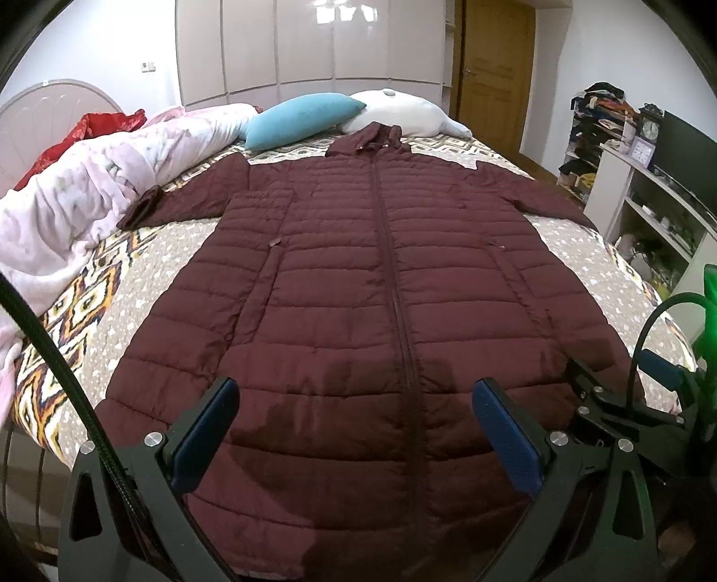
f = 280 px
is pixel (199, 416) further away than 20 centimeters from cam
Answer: Nope
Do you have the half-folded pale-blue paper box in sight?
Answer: Nope
